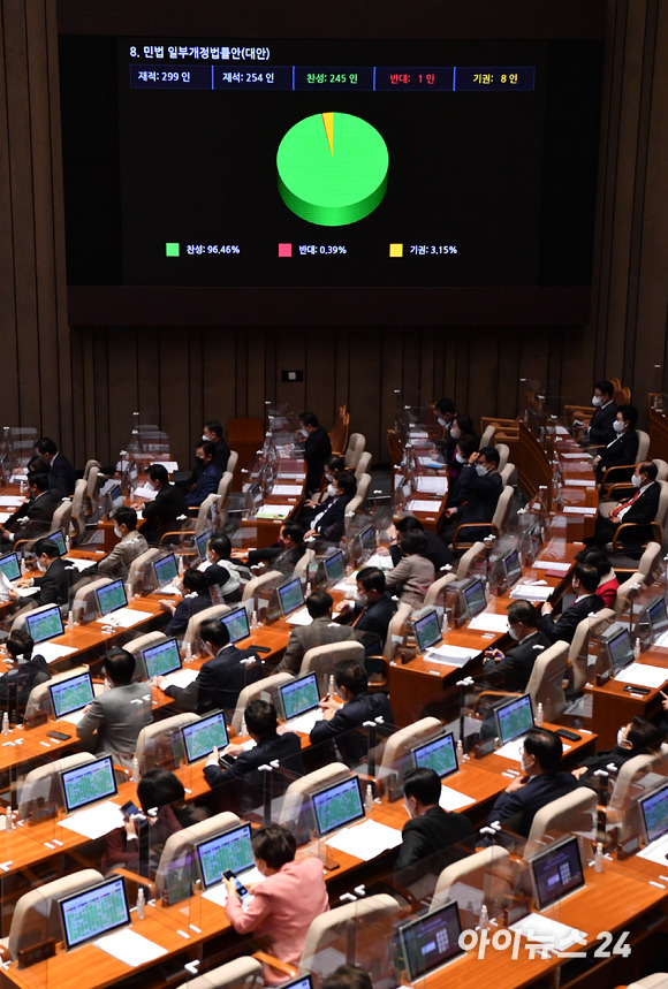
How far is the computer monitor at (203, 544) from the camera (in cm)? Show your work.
Opposite edges: (206, 530), (199, 563)
Physical size ≈ 25.4 cm
Size in pixels = sqrt((206 - 199)^2 + (563 - 530)^2) = 34 px
Focal length ≈ 1240 px
Depth = focal length * physical size / size in pixels = 1240 * 25.4 / 34 = 926.4 cm
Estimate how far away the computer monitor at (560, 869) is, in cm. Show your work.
Opposite edges: (576, 837), (538, 910)
Physical size ≈ 32.6 cm
Size in pixels = sqrt((576 - 538)^2 + (910 - 837)^2) = 82 px
Depth = focal length * physical size / size in pixels = 1240 * 32.6 / 82 = 493.0 cm
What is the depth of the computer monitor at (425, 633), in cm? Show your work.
Opposite edges: (426, 610), (433, 646)
Physical size ≈ 23.0 cm
Size in pixels = sqrt((433 - 426)^2 + (646 - 610)^2) = 37 px
Depth = focal length * physical size / size in pixels = 1240 * 23.0 / 37 = 770.8 cm
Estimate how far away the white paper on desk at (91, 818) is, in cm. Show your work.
Opposite edges: (62, 827), (119, 805)
Physical size ≈ 27.7 cm
Size in pixels = sqrt((119 - 62)^2 + (827 - 805)^2) = 61 px
Depth = focal length * physical size / size in pixels = 1240 * 27.7 / 61 = 563.1 cm
